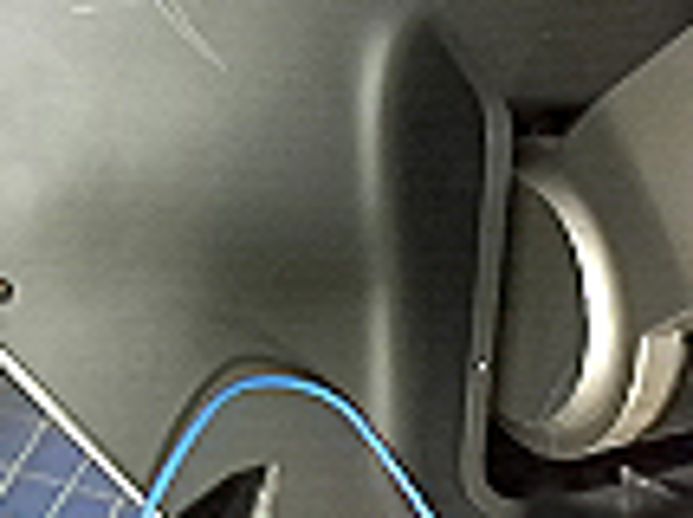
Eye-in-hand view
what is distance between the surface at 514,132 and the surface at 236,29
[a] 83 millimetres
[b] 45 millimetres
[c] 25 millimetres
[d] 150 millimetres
[d] 150 millimetres
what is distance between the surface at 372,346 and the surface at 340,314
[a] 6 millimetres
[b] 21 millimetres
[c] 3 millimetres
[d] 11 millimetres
[b] 21 millimetres
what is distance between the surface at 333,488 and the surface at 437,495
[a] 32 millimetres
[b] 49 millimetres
[b] 49 millimetres
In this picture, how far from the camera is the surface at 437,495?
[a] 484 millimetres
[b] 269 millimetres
[b] 269 millimetres
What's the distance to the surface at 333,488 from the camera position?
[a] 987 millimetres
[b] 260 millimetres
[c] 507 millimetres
[b] 260 millimetres
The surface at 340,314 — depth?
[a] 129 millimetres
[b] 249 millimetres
[b] 249 millimetres
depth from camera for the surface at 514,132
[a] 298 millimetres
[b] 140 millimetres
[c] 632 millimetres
[a] 298 millimetres
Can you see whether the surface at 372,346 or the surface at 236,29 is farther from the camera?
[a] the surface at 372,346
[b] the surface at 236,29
[a] the surface at 372,346
